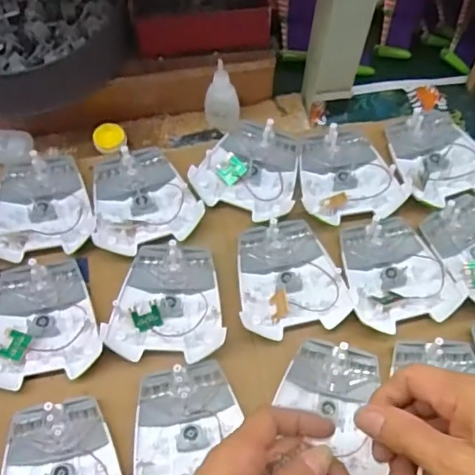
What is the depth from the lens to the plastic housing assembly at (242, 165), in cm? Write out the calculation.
Edges: (187, 171), (298, 170)
Actual size parallel to the image plane ≈ 10.9 cm
Size in pixels = √((298 − 187)² + (171 − 170)²) = 111 px
Focal length ≈ 510 px
Distance from the camera = focal length × actual size ÷ size in pixels = 510 × 10.9 ÷ 111 = 50.1 cm
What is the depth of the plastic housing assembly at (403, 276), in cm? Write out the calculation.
Edges: (364, 224), (394, 335)
Actual size parallel to the image plane ≈ 10.5 cm
Size in pixels = √((394 − 364)² + (335 − 224)²) = 115 px
Distance from the camera = focal length × actual size ÷ size in pixels = 510 × 10.5 ÷ 115 = 46.6 cm
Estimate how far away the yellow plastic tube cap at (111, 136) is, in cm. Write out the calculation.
Edges: (92, 138), (127, 138)
Actual size parallel to the image plane ≈ 3.6 cm
Size in pixels = 127 − 92 = 35 px
Distance from the camera = focal length × actual size ÷ size in pixels = 510 × 3.6 ÷ 35 = 52.5 cm
